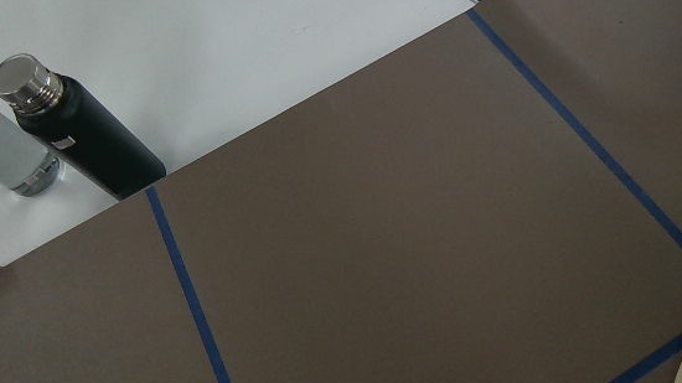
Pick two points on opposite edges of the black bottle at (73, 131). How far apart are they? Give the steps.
Physical size ≈ 6.3 cm
Edges: (58, 152), (96, 101)
Size in pixels = √((96 - 58)² + (152 - 101)²) = 64 px
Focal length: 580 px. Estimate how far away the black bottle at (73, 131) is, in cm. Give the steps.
Depth = focal length · physical size / size in pixels = 580 · 6.3 / 64 = 57.1 cm
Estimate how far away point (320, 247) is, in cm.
54.6
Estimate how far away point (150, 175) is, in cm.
68.9
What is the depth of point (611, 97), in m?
0.58
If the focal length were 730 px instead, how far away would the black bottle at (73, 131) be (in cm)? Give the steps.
Depth = focal length · physical size / size in pixels = 730 · 6.3 / 64 = 71.9 cm
